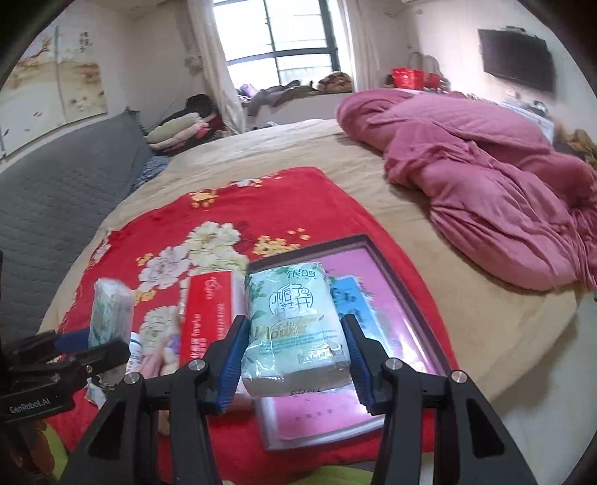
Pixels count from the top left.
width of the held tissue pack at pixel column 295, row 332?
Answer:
45 mm
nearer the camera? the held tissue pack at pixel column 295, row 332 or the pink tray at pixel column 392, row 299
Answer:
The held tissue pack
